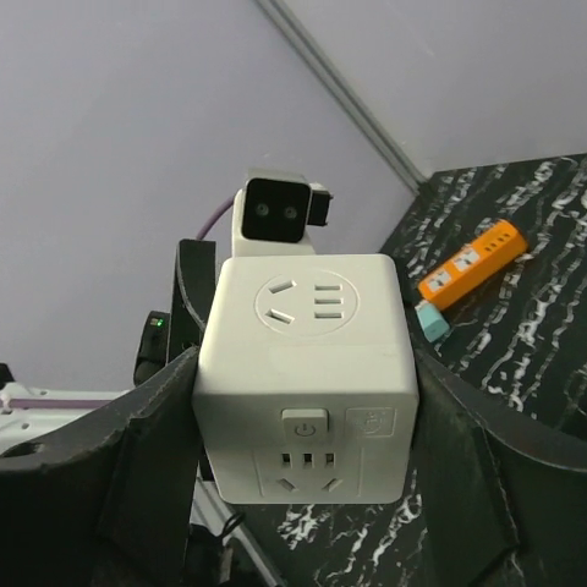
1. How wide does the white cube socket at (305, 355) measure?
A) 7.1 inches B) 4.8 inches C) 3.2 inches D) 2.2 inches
D
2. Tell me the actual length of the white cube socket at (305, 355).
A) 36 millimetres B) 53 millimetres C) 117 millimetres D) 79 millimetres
D
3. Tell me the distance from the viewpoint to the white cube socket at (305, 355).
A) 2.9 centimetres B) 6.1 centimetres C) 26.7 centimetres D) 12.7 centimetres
D
